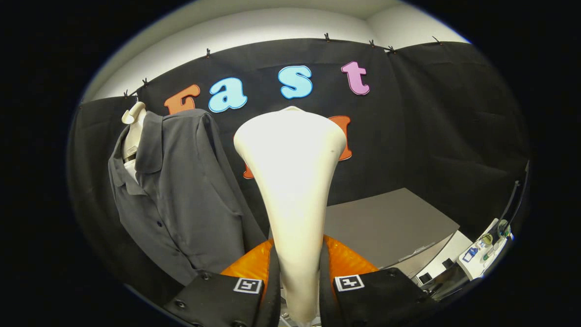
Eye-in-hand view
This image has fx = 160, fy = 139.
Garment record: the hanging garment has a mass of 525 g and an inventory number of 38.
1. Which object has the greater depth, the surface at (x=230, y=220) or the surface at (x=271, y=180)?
Farther: the surface at (x=230, y=220)
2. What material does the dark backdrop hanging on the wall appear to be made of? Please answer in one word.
Fabric
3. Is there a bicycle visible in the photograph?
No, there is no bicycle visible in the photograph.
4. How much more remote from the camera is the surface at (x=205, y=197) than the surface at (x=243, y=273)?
Approximately 7.8 inches.
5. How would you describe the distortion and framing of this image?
The image has strong fisheye distortion and a rounded view surrounded by black.
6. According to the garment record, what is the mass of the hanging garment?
The mass is 525 g.
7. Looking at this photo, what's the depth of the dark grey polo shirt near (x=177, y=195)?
The depth is 10.4 inches.
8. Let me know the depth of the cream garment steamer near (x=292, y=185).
Somewhere near 4.1 inches.
